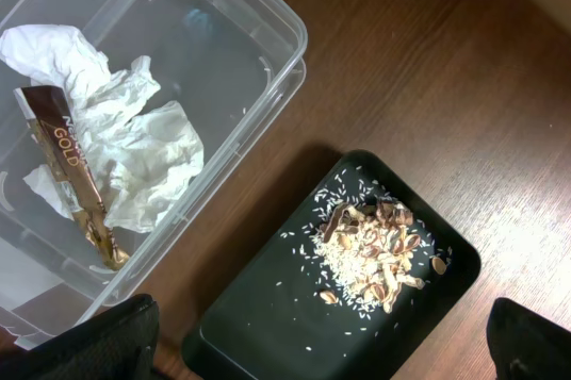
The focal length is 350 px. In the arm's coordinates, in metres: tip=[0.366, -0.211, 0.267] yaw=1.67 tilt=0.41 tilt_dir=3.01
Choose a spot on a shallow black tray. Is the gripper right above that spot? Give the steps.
Shallow black tray: pixel (254, 335)
Spot straight below the gripper: (295, 213)
Offset right in the picture ~ -0.043 m
Offset up in the picture ~ -0.132 m
Picture right, in the arm's axes = (cos(yaw), sin(yaw)) = (cos(1.67), sin(1.67)) = (-0.099, 0.995)
Picture up, in the arm's axes = (-sin(yaw), cos(yaw)) = (-0.995, -0.099)
Move = offset right * picture right + offset up * picture up = -0.043 * (-0.099, 0.995) + (-0.132) * (-0.995, -0.099) = (0.136, -0.030) m
Goal = tip + move = (0.366, -0.211) + (0.136, -0.030) = (0.502, -0.241) m
Length of the move = sqrt(0.136**2 + (-0.030)**2) = 0.139 m
Lined up (within 0.02 m)? 0.139 >= 0.02, so no
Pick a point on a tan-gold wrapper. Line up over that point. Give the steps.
Tan-gold wrapper: pixel (41, 99)
Spot straight below the gripper: (295, 213)
Offset right in the picture ~ -0.207 m
Offset up in the picture ~ 0.099 m
Picture right, in the arm's axes = (cos(yaw), sin(yaw)) = (cos(1.67), sin(1.67)) = (-0.099, 0.995)
Picture up, in the arm's axes = (-sin(yaw), cos(yaw)) = (-0.995, -0.099)
Move = offset right * picture right + offset up * picture up = -0.207 * (-0.099, 0.995) + 0.099 * (-0.995, -0.099) = (-0.078, -0.216) m
Goal = tip + move = (0.366, -0.211) + (-0.078, -0.216) = (0.288, -0.427) m
Length of the move = sqrt((-0.078)**2 + (-0.216)**2) = 0.230 m
Lined up to begin with (within 0.02 m)? 0.230 >= 0.02, so no
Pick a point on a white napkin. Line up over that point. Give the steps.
White napkin: pixel (143, 151)
Spot straight below the gripper: (295, 213)
Offset right in the picture ~ -0.145 m
Offset up in the picture ~ 0.061 m
Picture right, in the arm's axes = (cos(yaw), sin(yaw)) = (cos(1.67), sin(1.67)) = (-0.099, 0.995)
Picture up, in the arm's axes = (-sin(yaw), cos(yaw)) = (-0.995, -0.099)
Move = offset right * picture right + offset up * picture up = -0.145 * (-0.099, 0.995) + 0.061 * (-0.995, -0.099) = (-0.046, -0.150) m
Goal = tip + move = (0.366, -0.211) + (-0.046, -0.150) = (0.320, -0.361) m
Length of the move = sqrt((-0.046)**2 + (-0.150)**2) = 0.157 m
Lined up to begin with (within 0.02 m)? 0.157 >= 0.02, so no
